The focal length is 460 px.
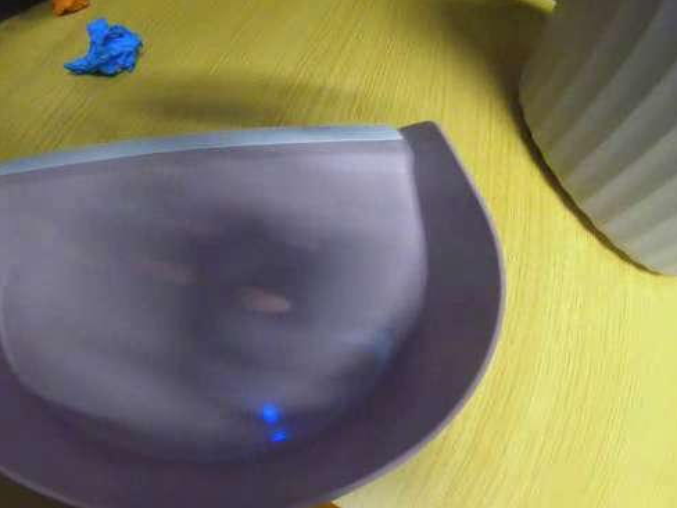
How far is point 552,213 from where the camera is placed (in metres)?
0.218

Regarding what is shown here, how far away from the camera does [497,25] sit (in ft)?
0.989

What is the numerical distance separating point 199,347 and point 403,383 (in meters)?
0.072

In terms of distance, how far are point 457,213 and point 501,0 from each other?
322 mm

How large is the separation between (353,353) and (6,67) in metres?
0.288

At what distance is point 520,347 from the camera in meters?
0.181

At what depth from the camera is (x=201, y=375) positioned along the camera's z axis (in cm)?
14.2

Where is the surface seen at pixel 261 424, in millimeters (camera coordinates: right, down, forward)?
(-23, 65, 138)

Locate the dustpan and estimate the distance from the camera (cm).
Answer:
(206, 289), 15.4 cm

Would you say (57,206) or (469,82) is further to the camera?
(469,82)

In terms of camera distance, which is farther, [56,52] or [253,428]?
[56,52]

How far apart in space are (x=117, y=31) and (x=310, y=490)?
26.1 cm

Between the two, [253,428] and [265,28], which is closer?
[253,428]

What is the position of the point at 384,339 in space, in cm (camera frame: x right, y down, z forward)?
(1.8, 3.4, 15.7)

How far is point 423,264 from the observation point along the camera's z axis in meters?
0.170

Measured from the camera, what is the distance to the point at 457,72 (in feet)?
0.841

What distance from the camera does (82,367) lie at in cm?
13.3

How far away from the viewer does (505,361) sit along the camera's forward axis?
177 mm
